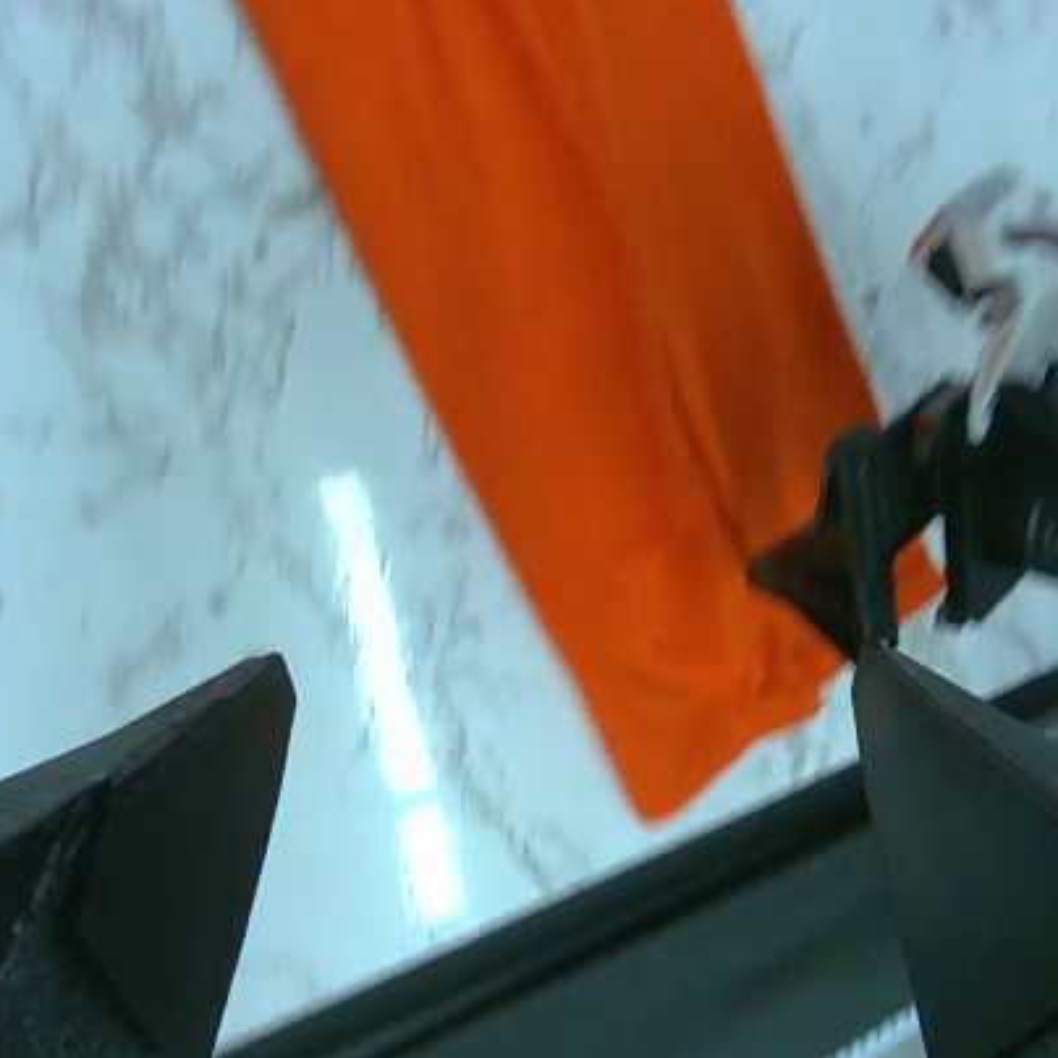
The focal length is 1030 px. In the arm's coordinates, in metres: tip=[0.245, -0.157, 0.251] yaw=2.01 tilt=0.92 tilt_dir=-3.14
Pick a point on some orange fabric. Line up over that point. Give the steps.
Orange fabric: at (525, 92)
Where the gripper would land: (235, 550)
Gap right in the image ≈ 0.112 m
Gap up in the image ≈ 0.175 m
Image right, in the arm's axes = (cos(yaw), sin(yaw)) = (cos(2.01), sin(2.01)) = (-0.425, 0.905)
Image up, in the arm's axes = (-sin(yaw), cos(yaw)) = (-0.905, -0.425)
Move = gap right × image right + gap up × image up = 0.112 × (-0.425, 0.905) + 0.175 × (-0.905, -0.425) = (-0.206, 0.027) m
Target = tip + move = (0.245, -0.157) + (-0.206, 0.027) = (0.039, -0.130) m
Length of the move = √((-0.206)² + 0.027²) = 0.208 m
Lined up before the move (within 0.02 m)? 0.208 ≥ 0.02, so no
